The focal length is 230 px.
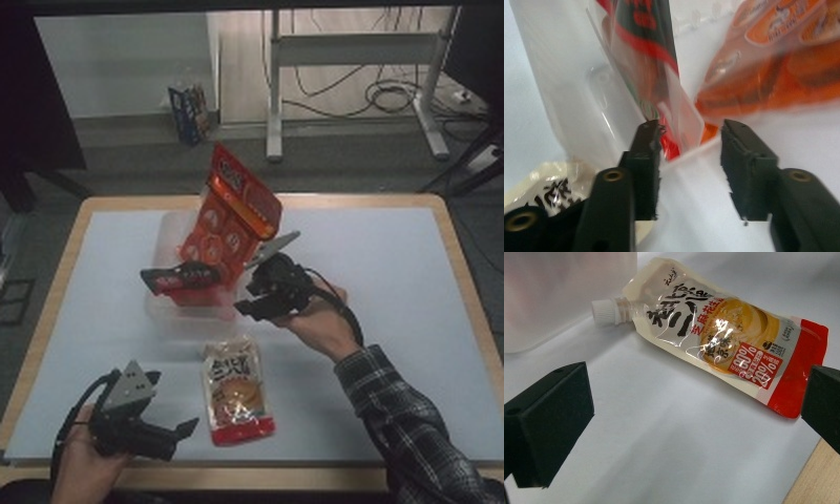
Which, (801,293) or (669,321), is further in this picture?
(801,293)

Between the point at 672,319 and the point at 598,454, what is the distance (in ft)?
0.345

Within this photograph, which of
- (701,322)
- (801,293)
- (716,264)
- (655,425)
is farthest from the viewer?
(716,264)

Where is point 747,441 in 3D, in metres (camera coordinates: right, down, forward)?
(0.048, 0.040, 0.141)

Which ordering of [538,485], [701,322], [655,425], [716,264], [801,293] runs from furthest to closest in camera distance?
[716,264] → [801,293] → [701,322] → [655,425] → [538,485]

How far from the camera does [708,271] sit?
225 millimetres

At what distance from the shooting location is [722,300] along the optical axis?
18.1cm

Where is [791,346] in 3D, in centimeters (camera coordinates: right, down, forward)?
(8.3, -2.1, 15.4)

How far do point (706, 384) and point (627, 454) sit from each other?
0.227ft

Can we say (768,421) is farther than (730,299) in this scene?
No

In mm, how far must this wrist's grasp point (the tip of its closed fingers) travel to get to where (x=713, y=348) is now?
56

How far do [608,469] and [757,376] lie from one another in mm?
109

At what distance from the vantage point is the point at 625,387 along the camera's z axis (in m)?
0.160

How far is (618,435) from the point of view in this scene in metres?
0.142

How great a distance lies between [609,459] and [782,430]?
0.360ft

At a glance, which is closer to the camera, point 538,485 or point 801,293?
point 538,485

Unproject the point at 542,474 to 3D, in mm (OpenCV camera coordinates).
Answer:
(-37, 27, 66)

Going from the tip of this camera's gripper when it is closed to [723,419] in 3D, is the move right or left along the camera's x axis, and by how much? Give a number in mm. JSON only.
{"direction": "right", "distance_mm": 19}

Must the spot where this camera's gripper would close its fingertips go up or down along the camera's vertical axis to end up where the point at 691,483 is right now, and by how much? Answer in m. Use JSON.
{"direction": "down", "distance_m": 0.058}

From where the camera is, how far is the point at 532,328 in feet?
0.528

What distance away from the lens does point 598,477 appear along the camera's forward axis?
5.12 inches

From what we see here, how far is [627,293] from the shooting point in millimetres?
188

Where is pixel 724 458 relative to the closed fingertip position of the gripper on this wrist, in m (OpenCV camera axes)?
(0.017, 0.046, 0.024)

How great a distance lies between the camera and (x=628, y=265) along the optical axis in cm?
18.5

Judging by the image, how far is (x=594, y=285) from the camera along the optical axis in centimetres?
17.4

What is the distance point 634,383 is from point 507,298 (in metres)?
0.089
